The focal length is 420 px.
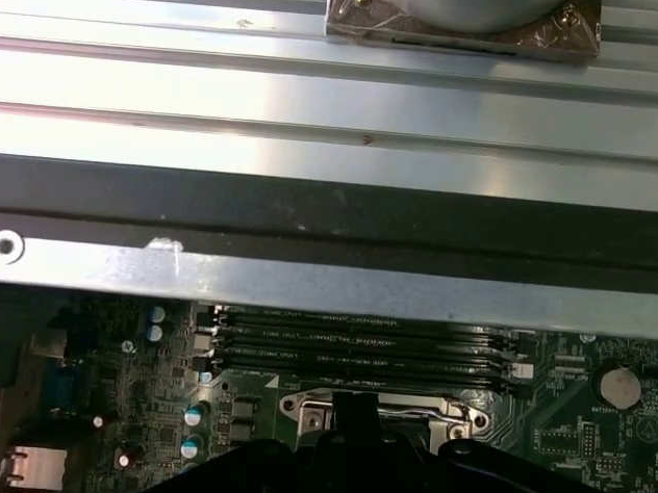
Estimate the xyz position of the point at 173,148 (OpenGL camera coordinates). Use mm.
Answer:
(-89, 56, -237)

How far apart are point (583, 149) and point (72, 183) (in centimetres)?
26.5

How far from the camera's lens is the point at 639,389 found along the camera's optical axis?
198mm

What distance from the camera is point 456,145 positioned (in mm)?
243

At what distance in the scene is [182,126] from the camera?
239 millimetres

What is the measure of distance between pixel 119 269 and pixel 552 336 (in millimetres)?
209

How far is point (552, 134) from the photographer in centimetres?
24.2

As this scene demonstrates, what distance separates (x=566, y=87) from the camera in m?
0.25

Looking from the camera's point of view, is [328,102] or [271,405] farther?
[328,102]

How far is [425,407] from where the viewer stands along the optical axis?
198 millimetres

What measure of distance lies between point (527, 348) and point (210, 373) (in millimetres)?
151

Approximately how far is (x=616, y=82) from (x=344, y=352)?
227mm

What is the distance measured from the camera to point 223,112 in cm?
24.0

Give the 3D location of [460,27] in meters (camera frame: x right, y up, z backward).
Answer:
(0.075, 0.125, -0.236)

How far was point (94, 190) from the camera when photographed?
0.06m

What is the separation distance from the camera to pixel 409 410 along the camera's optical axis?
198 millimetres

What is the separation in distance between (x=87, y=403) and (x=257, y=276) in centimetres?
19.1

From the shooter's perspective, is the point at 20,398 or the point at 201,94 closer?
the point at 20,398

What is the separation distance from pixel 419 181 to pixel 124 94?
17.9cm

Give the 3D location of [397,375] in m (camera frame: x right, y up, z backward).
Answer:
(0.033, -0.064, -0.201)
